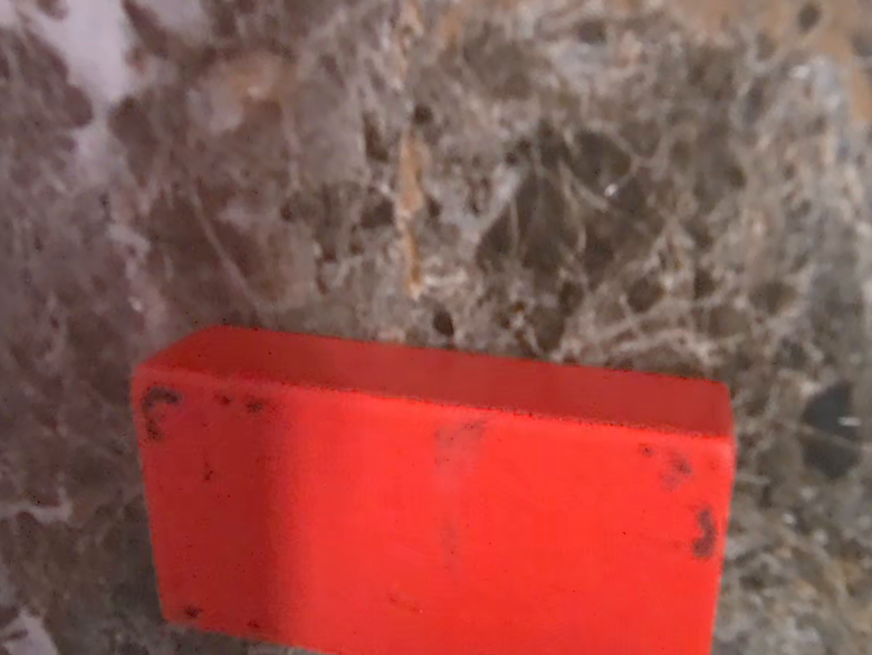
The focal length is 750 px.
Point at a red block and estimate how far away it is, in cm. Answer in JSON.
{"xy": [429, 510], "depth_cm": 7.6}
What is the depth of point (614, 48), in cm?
7.3
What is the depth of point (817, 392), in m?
0.079
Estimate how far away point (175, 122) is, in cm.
8.4
